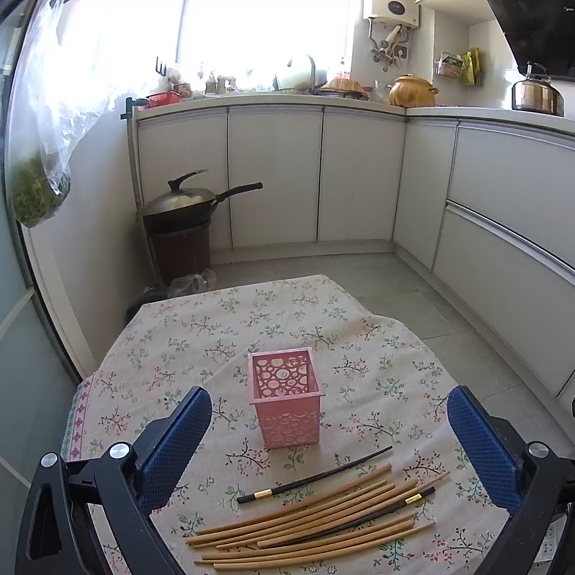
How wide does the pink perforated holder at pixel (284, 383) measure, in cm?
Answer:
7.6cm
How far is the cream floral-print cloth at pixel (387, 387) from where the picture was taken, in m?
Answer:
0.430m
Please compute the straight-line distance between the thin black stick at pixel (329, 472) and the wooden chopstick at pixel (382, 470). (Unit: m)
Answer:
0.063m
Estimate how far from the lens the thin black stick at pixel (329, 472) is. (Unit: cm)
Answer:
30.7cm
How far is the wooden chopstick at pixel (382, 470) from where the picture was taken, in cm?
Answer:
30.7cm
